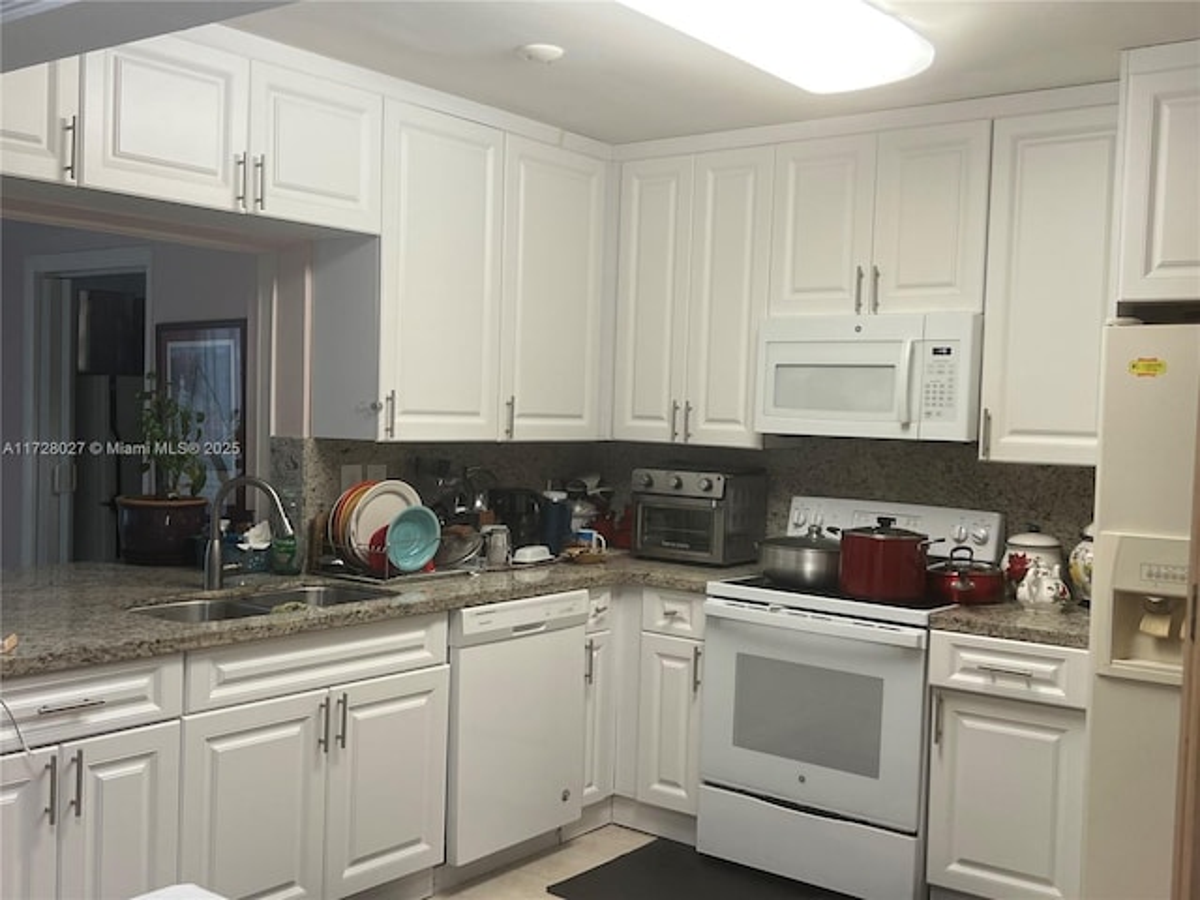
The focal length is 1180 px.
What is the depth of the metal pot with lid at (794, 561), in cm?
358.0
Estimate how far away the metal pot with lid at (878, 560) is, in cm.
340.0
